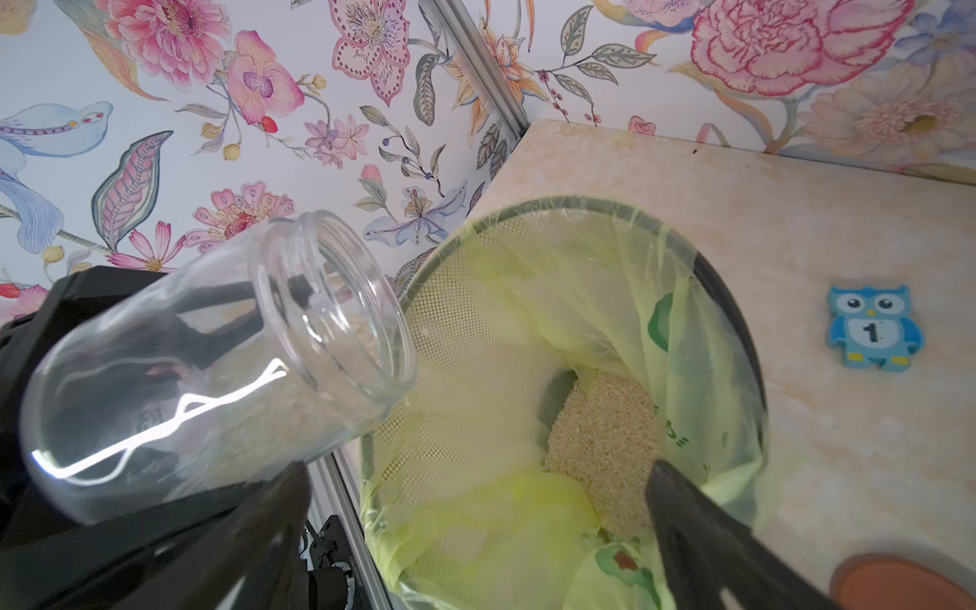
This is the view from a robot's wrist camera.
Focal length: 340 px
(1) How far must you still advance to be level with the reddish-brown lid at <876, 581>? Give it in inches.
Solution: 2.9
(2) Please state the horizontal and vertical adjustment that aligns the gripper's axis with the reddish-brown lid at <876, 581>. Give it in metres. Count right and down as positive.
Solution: 0.286, 0.195
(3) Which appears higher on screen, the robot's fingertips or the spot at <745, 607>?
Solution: the robot's fingertips
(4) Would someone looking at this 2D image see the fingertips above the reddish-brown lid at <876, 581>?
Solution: yes
